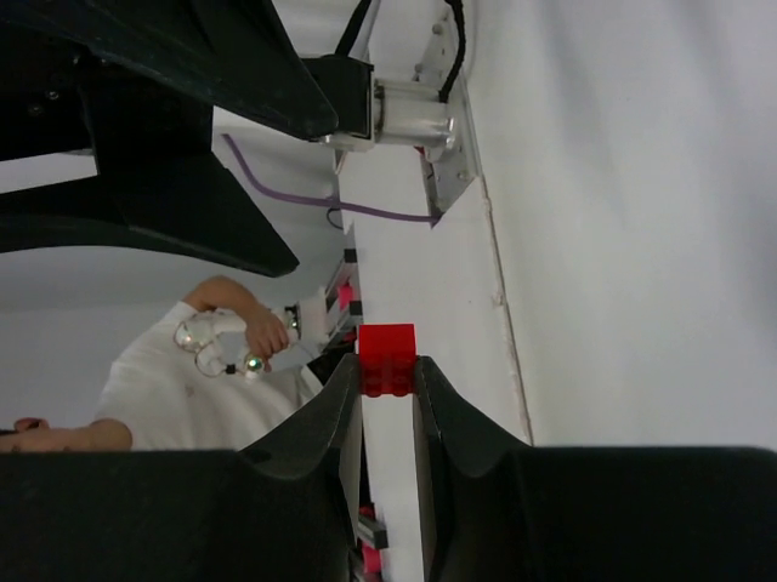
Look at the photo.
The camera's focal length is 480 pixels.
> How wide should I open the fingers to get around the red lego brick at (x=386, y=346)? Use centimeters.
1.5 centimetres
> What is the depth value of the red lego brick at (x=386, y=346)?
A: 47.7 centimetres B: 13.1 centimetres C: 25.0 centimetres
B
